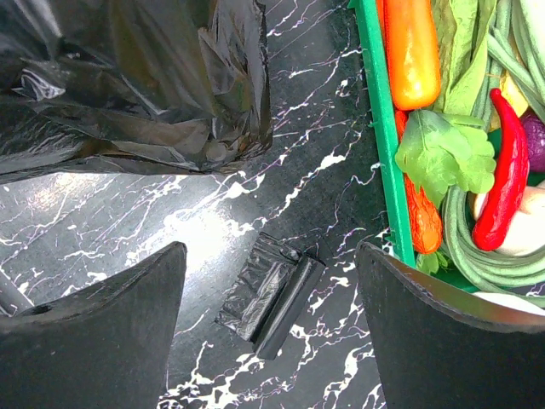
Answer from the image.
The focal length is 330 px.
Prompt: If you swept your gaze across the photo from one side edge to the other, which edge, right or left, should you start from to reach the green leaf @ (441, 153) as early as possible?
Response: right

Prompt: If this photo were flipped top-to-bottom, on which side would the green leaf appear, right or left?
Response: right

